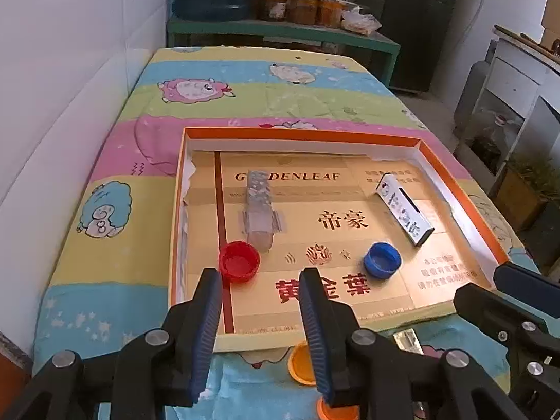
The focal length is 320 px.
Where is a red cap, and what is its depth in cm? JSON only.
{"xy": [238, 260], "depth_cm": 23.8}
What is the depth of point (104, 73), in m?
0.352
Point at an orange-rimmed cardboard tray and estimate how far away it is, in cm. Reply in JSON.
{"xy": [446, 247], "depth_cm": 27.8}
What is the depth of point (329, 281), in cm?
23.9
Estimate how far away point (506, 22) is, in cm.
135.8
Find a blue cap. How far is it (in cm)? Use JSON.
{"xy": [381, 259], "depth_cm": 25.4}
